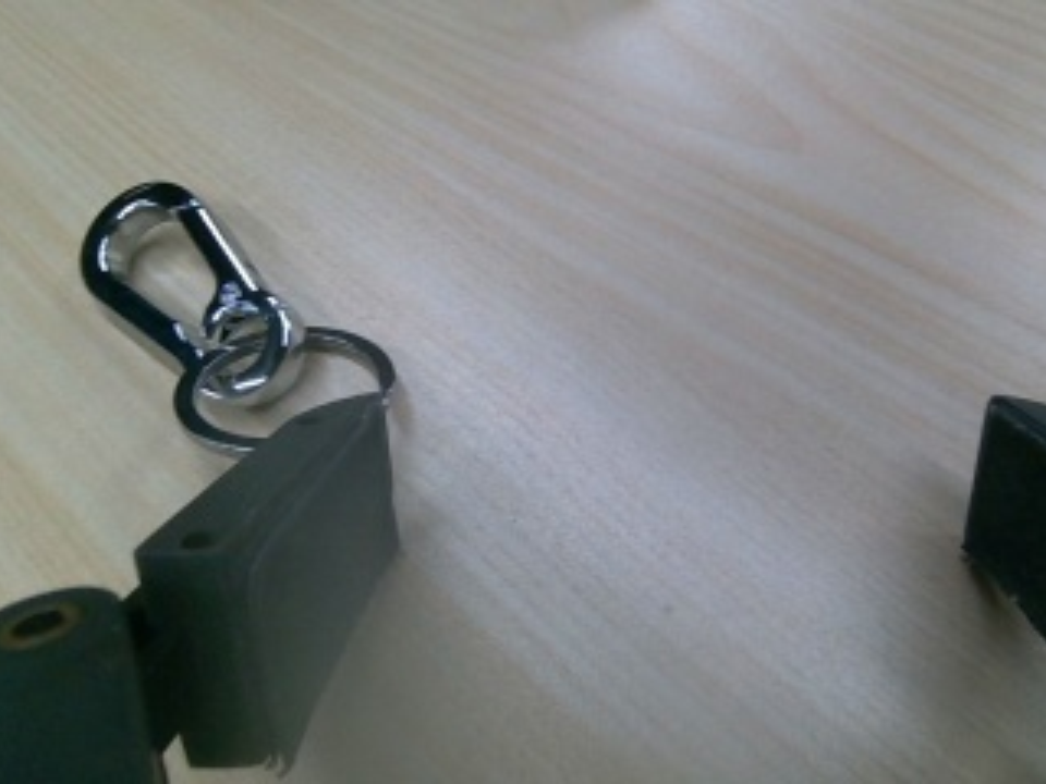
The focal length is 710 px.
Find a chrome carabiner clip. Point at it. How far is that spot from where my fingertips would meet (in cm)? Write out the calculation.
Where the fingertips would meet: at (676, 432), depth ≈ 11.2 cm
Chrome carabiner clip: at (246, 315), depth ≈ 11.5 cm
Forward = object depth − fingertip depth = 11.5 − 11.2 = 0.3 cm
Right of the fingertips ≈ -6.9 cm
Down from the fingertips ≈ -1.9 cm
Straight-line distance = √(forward² + right² + down²) = √(0.3² + (-6.9)² + (-1.9)²) = 7.2 cm
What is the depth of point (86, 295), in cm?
12.2
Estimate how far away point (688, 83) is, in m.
0.149
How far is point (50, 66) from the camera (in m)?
0.151
